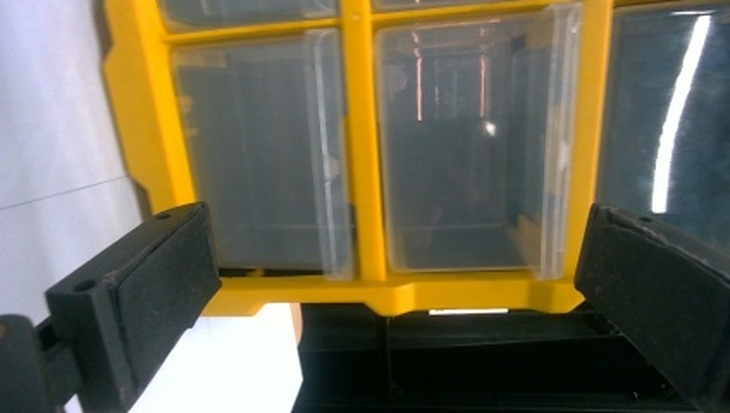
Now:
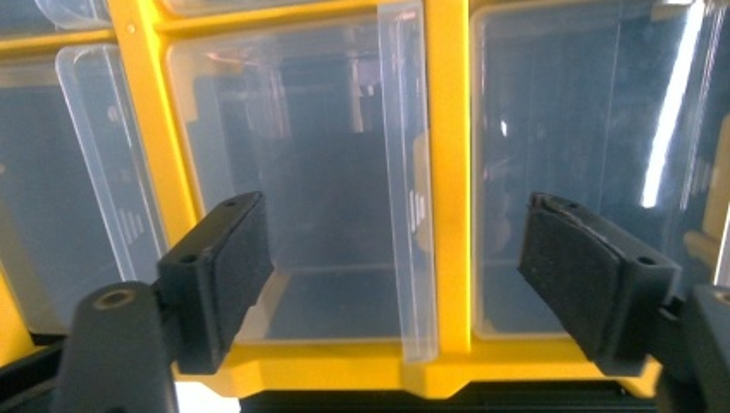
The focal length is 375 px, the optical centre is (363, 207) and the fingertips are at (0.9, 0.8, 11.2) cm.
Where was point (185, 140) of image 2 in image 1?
[379, 110]
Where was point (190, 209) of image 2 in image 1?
[375, 165]
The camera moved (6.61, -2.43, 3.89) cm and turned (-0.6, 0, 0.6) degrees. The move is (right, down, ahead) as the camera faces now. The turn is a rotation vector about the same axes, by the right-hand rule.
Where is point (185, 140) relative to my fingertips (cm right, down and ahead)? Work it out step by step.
Match in image 1: (379, 110)
Lens distortion: small
Without the rotation = (379, 110) rotated by (0.6, 0, -0.6) degrees = (378, 106)
Disparity in x = 378 - 185 = 193 px
Pixels from centre = 378 - 363 = 15 px
Depth = (focal length * move right - pixels from centre * move ahead) / disparity = (375 * 6.61 - 15 * 3.89) / 193 = (2478.75 - 58.35) / 193 = 2420.4 / 193 = 12.5 cm
Right of the camera = (x - centre x) * depth / focal length = (185 - 363) * 12.5 / 375 = -5.9 cm
Down from the camera = (y - centre y) * depth / focal length = (140 - 207) * 12.5 / 375 = -2.2 cm
Offset = (right, down, depth) - fingertips = (-5.9, -2.2, 12.5) - (0.9, 0.8, 11.2) = (-6.8, -3.0, 1.3) cm
Between the fingers? no
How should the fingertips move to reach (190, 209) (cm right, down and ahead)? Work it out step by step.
Match in image 1: (375, 165)
Lens distortion: small
Without the rotation = (375, 165) rotated by (0.6, 0, -0.6) degrees = (375, 161)
Disparity in x = 375 - 190 = 185 px
Pixels from centre = 375 - 363 = 12 px
Depth = (focal length * move right - pixels from centre * move ahead) / disparity = (375 * 6.61 - 12 * 3.89) / 185 = (2478.75 - 46.68) / 185 = 2432.07 / 185 = 13.1 cm
Right of the camera = (x - centre x) * depth / focal length = (190 - 363) * 13.1 / 375 = -6.0 cm
Down from the camera = (y - centre y) * depth / focal length = (209 - 207) * 13.1 / 375 = 0.1 cm
Offset = (right, down, depth) - fingertips = (-6.0, 0.1, 13.1) - (0.9, 0.8, 11.2) = (-6.9, -0.7, 1.9) cm
Between the fingers? no
